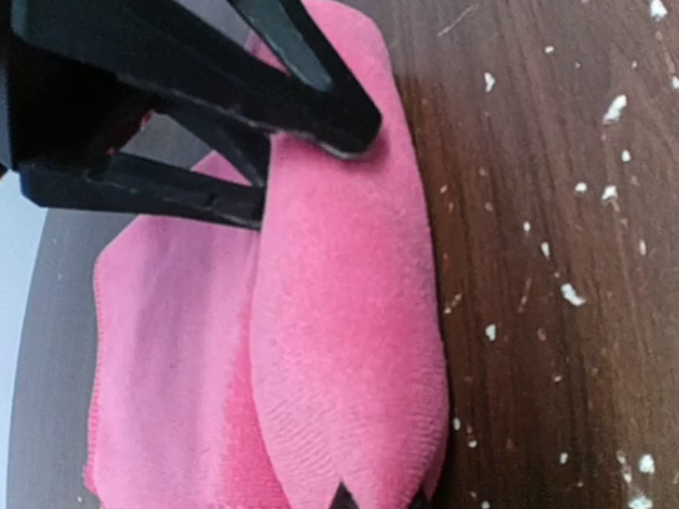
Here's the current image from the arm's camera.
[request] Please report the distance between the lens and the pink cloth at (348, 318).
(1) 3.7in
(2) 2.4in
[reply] 1
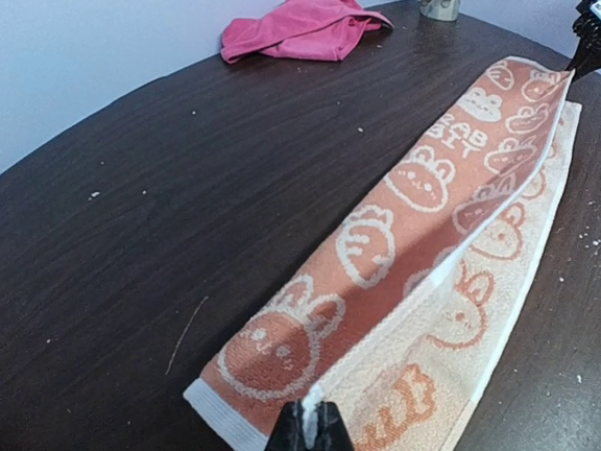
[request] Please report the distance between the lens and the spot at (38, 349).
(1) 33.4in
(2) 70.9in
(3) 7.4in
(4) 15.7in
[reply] 3
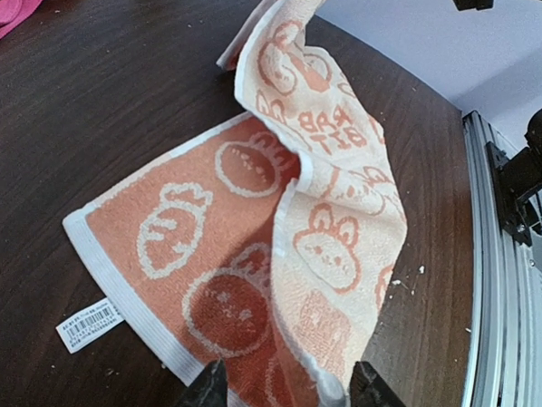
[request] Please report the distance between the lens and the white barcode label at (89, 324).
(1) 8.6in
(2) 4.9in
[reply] 2
